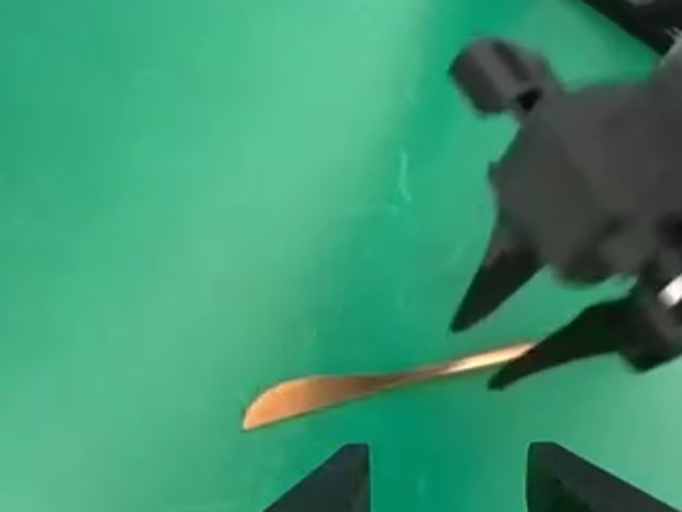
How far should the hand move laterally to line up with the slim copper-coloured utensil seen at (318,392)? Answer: 41 millimetres to the left.
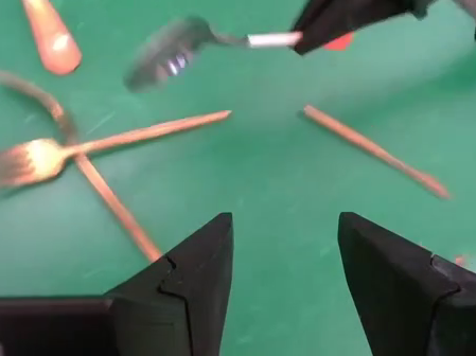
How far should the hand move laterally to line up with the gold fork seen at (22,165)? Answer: 163 millimetres to the left.
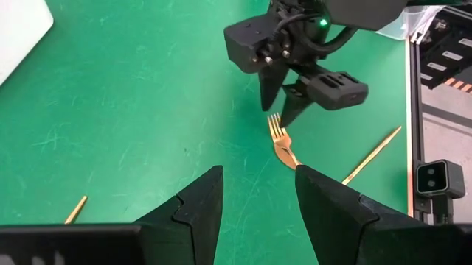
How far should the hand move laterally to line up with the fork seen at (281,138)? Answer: 52 millimetres to the right.
